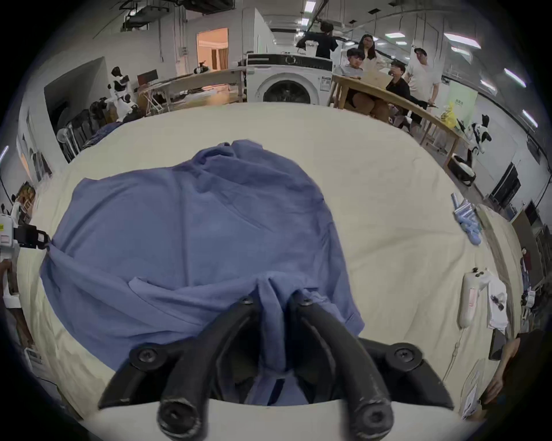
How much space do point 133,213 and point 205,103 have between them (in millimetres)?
1521

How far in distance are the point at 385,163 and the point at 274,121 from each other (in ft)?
1.081

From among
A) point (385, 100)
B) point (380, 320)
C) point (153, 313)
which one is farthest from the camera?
point (385, 100)

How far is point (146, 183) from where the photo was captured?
0.724ft

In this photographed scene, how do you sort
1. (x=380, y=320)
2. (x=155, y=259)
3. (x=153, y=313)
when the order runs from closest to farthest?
(x=153, y=313) → (x=380, y=320) → (x=155, y=259)

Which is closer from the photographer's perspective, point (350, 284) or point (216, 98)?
point (350, 284)

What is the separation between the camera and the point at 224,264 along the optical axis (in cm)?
15.5

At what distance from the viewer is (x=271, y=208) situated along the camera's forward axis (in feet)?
0.651

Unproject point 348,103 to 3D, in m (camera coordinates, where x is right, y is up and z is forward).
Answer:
(0.783, 1.259, 1.347)

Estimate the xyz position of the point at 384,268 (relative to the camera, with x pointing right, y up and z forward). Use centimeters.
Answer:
(13.5, -5.9, 16.8)

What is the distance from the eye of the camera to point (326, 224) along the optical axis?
0.189 meters

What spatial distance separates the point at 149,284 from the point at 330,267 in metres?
0.177

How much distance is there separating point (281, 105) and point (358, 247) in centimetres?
66.2

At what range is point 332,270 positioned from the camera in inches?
6.16

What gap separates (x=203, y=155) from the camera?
215mm

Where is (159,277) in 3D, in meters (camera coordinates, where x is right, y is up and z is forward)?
(-0.126, -0.062, 0.142)

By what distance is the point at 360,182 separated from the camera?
268 mm

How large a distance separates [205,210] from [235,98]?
1576 millimetres

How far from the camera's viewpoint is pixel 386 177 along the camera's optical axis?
0.291 metres

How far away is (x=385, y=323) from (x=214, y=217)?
0.229 metres

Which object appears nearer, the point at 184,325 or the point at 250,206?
the point at 184,325

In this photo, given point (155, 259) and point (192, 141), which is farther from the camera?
point (192, 141)

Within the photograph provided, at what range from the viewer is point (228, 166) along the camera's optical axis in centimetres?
21.0
